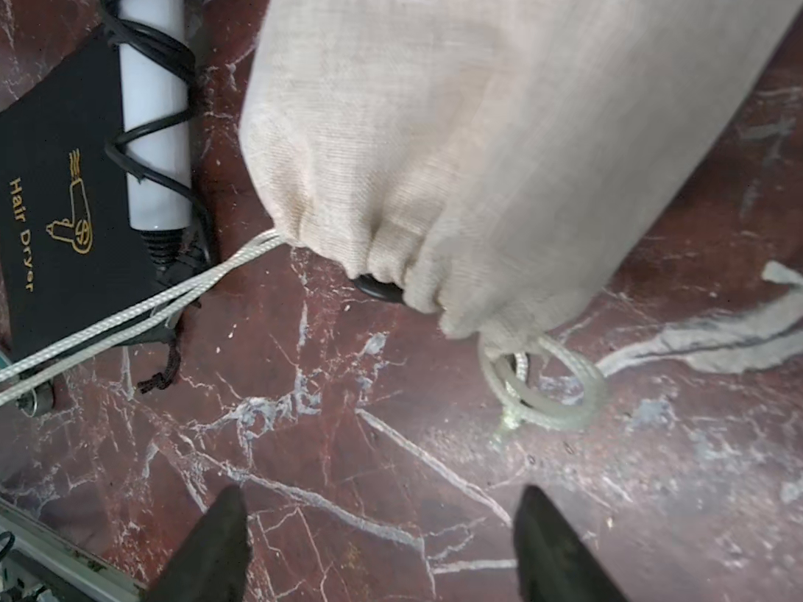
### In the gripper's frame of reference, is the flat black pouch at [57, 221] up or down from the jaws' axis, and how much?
Move the gripper 84 millimetres down.

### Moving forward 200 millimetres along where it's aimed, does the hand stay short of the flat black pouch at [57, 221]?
yes

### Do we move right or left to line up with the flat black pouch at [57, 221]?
Left, no doubt.

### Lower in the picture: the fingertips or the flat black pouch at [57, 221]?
In the picture, the fingertips appear lower than the flat black pouch at [57, 221].

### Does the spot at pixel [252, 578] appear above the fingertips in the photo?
No.

